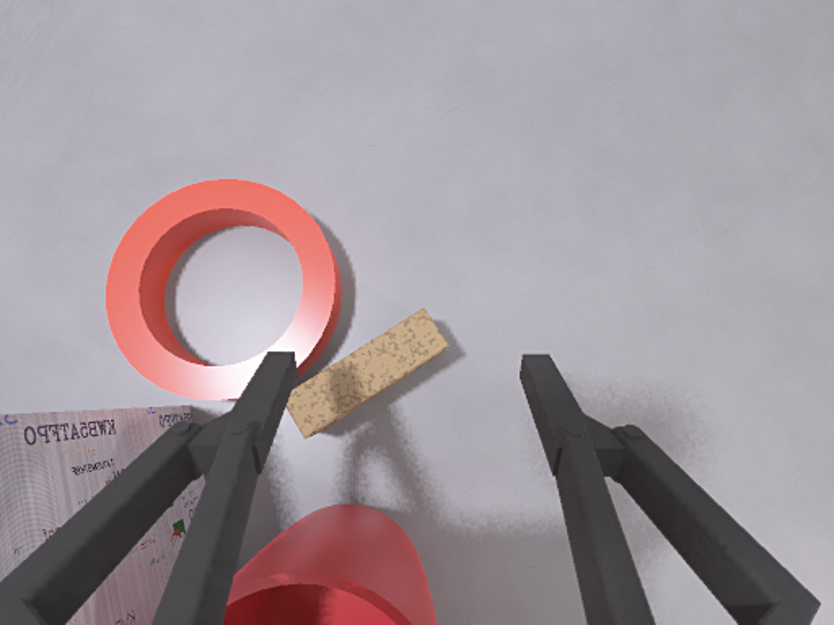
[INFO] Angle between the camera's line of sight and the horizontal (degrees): 80 degrees
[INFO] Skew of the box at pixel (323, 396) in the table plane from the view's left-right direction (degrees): 33 degrees
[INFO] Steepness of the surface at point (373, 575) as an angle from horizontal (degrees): 90 degrees
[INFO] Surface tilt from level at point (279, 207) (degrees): 0 degrees
